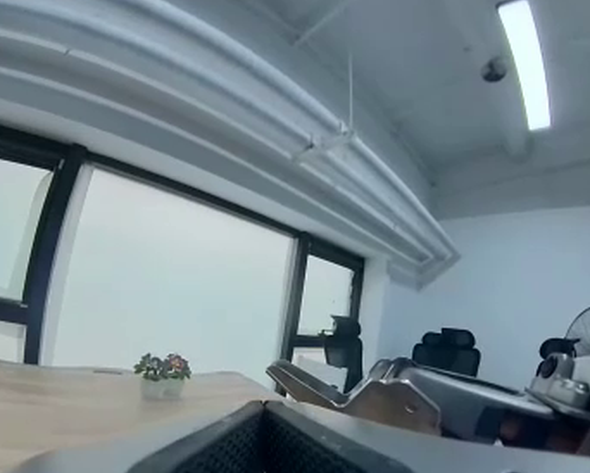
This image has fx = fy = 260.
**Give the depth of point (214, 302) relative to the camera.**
Approximately 1.60 metres.

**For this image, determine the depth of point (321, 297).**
I'd estimate 2.28 metres.

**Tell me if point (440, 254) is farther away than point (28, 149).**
Yes.

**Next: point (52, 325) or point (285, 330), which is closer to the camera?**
Point (52, 325), by the look of it.

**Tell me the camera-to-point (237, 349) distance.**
Close to 1.66 metres.

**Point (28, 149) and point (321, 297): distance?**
It's about 2.32 metres.

